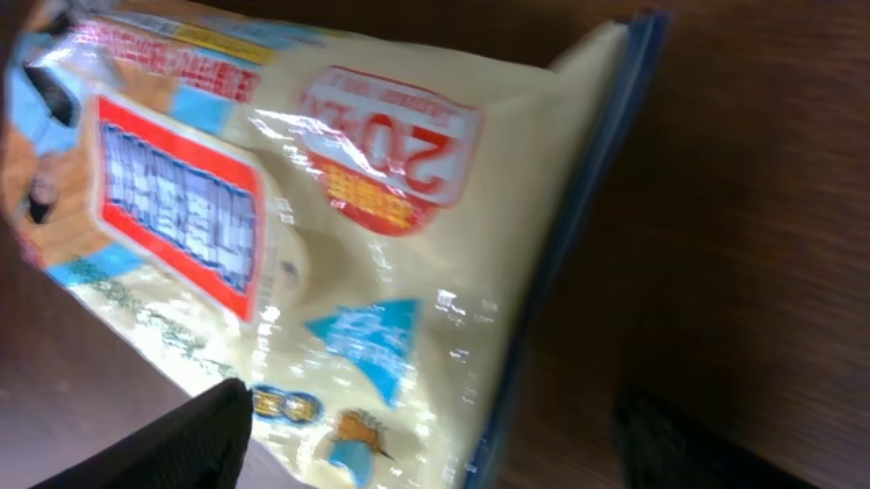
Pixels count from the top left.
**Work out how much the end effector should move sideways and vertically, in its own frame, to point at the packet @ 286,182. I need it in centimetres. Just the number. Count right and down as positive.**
-3, -4

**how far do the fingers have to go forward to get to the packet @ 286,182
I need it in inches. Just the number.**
1

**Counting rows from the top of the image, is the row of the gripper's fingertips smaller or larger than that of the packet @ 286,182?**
larger

